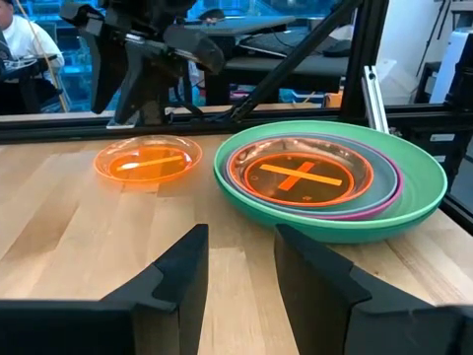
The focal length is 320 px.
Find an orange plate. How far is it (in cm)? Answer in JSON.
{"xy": [152, 159], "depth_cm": 48.5}
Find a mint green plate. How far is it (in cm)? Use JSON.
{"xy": [417, 203], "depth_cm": 30.2}
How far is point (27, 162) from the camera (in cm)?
49.1
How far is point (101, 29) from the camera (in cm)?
30.6
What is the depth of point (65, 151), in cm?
52.1
